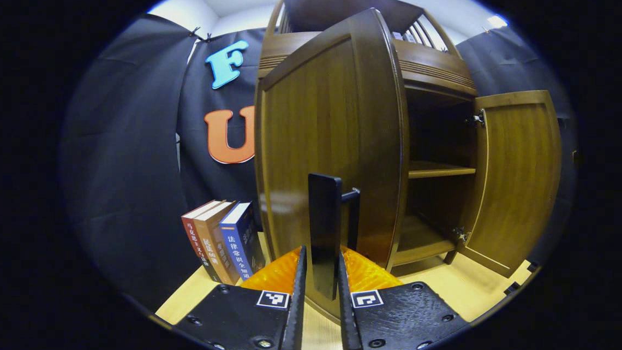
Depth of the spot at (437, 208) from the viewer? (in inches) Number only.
19.4
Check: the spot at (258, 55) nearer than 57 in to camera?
yes
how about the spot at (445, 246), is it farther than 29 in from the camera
no
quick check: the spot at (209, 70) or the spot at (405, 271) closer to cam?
spot at (405, 271)
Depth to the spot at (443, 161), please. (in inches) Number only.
18.0
